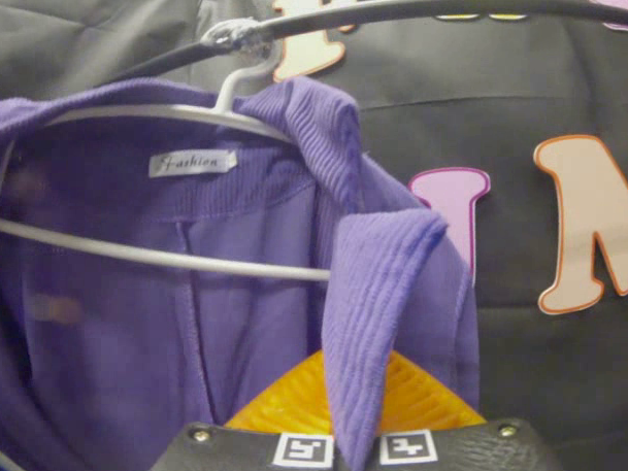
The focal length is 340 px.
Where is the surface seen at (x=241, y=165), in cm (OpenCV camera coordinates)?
(-4.5, -4.8, 19.7)

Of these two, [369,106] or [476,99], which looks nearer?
[476,99]

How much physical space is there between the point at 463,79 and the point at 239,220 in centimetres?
47.3

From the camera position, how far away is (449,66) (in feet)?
1.509

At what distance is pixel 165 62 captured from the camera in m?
0.218

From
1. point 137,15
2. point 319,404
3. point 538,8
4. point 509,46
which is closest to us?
point 319,404

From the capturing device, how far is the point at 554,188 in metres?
0.379

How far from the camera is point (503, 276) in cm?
42.1

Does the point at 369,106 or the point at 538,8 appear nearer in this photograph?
the point at 538,8

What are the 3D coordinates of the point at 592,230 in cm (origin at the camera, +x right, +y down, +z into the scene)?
(39.1, 0.3, 34.6)

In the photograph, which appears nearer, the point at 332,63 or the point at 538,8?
the point at 538,8

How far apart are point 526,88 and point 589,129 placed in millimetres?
129

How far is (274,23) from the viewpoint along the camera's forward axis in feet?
0.605

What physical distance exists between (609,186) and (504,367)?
1.150 feet

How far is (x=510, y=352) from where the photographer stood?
0.411 meters

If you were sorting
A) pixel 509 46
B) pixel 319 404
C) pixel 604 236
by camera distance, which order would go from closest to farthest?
pixel 319 404, pixel 604 236, pixel 509 46

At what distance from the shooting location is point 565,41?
361mm

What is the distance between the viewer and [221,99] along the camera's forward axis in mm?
185

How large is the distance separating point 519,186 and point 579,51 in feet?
1.102

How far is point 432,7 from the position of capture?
0.154 metres

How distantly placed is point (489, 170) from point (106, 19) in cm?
89.3

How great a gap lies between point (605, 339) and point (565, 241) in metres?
0.207

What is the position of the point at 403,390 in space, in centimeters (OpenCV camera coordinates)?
(2.8, 6.0, 9.7)
